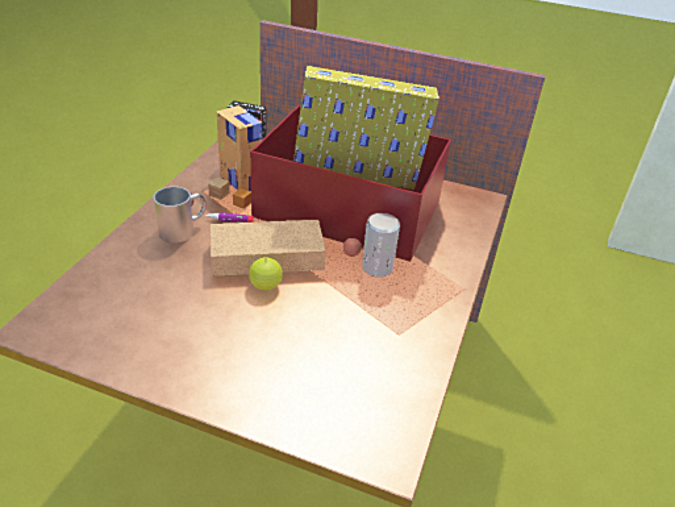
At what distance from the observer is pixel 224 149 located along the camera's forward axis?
152.3cm

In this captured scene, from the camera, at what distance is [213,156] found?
1.672 m

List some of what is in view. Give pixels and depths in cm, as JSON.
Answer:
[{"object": "box", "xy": [365, 125], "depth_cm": 133.7}, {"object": "can", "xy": [380, 244], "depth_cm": 126.5}, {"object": "mug", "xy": [175, 217], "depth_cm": 133.4}]

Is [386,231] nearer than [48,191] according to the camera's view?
Yes

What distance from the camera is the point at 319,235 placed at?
133.8 centimetres

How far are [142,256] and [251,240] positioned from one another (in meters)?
0.235

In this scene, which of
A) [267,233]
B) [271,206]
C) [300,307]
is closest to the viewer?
[300,307]

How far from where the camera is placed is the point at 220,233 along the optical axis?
131.9 centimetres

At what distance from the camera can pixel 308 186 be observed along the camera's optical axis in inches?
53.34

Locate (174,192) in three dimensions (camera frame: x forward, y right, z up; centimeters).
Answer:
(138.1, -35.4, 13.1)

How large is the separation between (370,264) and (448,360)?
26.3cm

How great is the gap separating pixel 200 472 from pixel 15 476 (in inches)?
18.15

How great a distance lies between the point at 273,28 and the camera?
5.938ft

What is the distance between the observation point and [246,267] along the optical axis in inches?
50.85

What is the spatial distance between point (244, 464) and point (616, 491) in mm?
982

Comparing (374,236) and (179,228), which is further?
(179,228)

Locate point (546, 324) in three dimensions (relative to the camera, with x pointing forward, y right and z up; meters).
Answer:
(2.171, 0.710, -0.241)

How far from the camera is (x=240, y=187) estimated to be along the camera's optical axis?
5.012 ft
